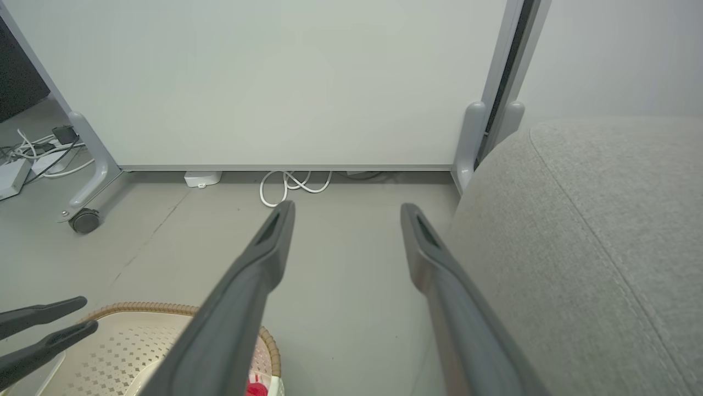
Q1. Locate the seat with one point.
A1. (592, 247)

